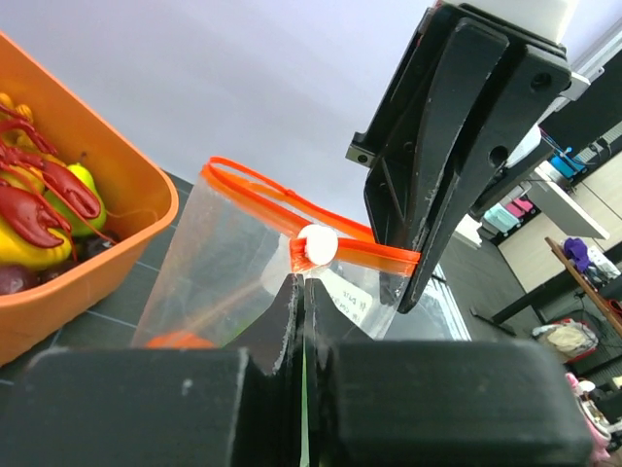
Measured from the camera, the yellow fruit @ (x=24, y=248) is 39.6 centimetres away.
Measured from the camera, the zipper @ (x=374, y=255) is 16.7 centimetres away.
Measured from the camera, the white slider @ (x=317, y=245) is 15.5 centimetres away.
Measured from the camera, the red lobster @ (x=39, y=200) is 40.7 centimetres away.
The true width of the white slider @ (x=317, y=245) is 1.7 centimetres.
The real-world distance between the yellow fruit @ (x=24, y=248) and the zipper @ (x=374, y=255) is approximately 40.1 centimetres.
